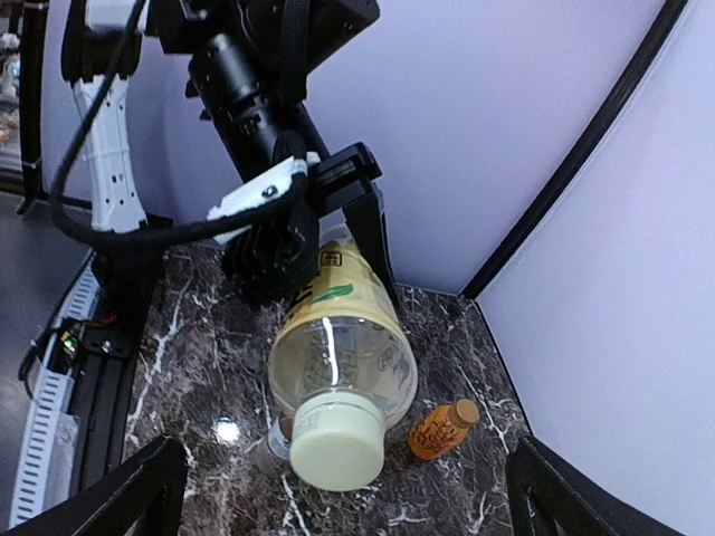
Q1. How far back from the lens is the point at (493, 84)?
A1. I'd say 22.7 in.

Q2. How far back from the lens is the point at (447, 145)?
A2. I'd say 25.7 in.

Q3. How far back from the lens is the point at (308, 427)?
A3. I'd say 4.2 in.

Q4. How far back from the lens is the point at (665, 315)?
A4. I'd say 19.0 in.

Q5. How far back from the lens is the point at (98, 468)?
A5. I'd say 13.2 in.

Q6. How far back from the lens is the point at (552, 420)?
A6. I'd say 25.4 in.

